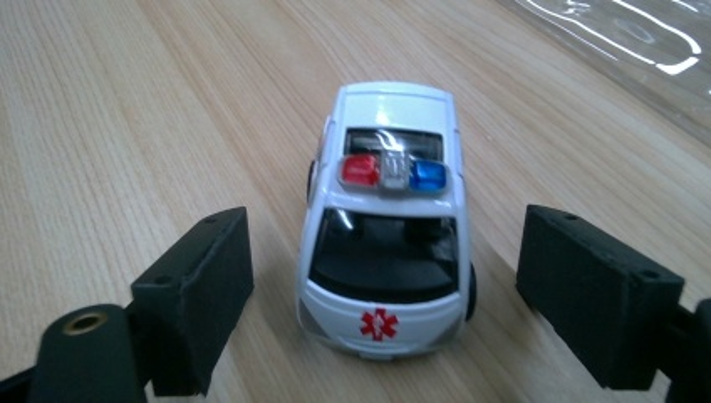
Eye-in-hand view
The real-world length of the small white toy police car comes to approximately 2.7 inches.
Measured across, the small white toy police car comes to 1.5 inches.
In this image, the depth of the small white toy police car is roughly 3.3 inches.
